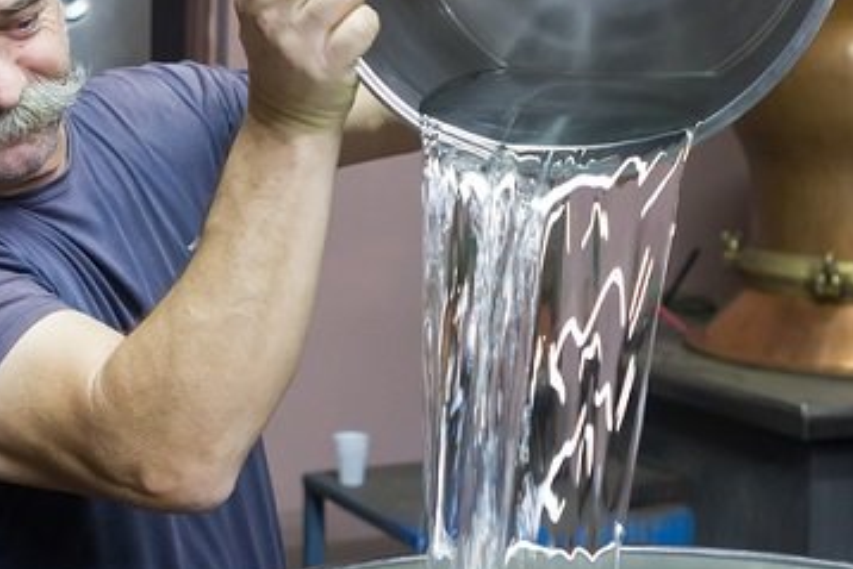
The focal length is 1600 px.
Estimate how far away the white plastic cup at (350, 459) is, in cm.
204.1
